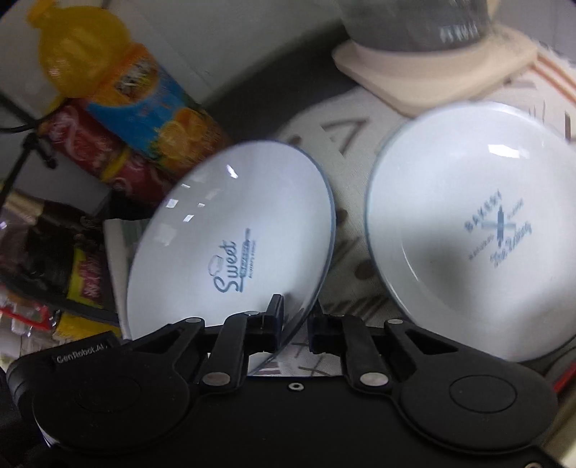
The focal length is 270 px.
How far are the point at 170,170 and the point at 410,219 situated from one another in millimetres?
225

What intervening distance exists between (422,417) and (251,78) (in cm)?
32.6

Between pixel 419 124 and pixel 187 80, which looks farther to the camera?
pixel 187 80

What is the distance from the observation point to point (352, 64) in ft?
0.741

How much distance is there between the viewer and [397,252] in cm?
14.6

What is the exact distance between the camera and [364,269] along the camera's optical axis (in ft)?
0.560

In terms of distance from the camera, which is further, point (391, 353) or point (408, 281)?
point (408, 281)

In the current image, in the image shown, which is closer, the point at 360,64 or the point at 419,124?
the point at 419,124

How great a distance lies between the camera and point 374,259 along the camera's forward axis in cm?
13.8

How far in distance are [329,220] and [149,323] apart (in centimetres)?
15.9

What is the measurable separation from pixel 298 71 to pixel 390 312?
0.268 meters

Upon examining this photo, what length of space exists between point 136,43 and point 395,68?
22.5cm

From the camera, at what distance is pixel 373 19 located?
15.0 centimetres

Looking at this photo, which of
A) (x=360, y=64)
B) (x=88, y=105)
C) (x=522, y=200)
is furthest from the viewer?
(x=360, y=64)

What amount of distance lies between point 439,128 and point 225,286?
19.0 cm

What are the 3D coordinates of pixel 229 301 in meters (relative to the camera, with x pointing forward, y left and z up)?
(0.182, 0.047, -0.045)

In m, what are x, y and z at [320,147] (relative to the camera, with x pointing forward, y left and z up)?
(0.222, -0.021, 0.078)

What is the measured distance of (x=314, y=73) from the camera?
0.860 ft

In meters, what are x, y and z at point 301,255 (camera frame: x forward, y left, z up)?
(0.165, -0.004, -0.011)

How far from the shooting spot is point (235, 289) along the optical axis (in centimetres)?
18.4

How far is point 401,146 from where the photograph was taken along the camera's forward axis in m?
0.160

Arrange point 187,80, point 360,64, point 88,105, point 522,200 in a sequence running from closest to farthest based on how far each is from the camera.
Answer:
point 522,200 → point 88,105 → point 360,64 → point 187,80

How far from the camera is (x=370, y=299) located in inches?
6.35
